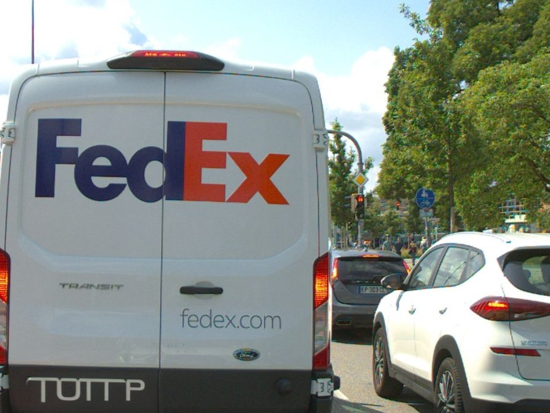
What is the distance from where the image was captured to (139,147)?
5.20 meters

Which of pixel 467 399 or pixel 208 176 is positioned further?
pixel 467 399

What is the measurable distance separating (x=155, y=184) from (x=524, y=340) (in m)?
2.94

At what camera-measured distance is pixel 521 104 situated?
31.8m

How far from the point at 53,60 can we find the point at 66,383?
174cm

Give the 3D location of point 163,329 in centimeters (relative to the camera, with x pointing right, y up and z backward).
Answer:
(-61, -64, -509)

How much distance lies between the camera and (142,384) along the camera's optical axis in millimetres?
5025

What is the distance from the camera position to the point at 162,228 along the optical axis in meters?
5.16

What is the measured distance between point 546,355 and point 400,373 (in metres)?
2.90

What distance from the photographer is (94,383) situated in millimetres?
5077

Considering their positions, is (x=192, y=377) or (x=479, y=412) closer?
(x=192, y=377)

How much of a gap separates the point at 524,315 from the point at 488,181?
25489 mm

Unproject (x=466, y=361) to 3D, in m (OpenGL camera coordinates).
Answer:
(1.36, -1.05, -6.79)

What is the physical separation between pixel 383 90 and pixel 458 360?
226 feet

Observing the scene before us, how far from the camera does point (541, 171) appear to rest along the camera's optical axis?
3214 centimetres

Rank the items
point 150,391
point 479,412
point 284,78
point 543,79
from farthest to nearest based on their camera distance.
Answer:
1. point 543,79
2. point 479,412
3. point 284,78
4. point 150,391

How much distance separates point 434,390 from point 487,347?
1542mm

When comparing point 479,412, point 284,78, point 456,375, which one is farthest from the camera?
point 456,375

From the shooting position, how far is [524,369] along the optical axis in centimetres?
654

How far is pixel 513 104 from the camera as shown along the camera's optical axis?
32.6m

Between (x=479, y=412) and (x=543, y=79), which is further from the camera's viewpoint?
(x=543, y=79)

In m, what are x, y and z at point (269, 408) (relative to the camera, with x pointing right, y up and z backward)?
(-0.03, -1.05, -5.07)

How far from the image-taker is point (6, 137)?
5.16 meters
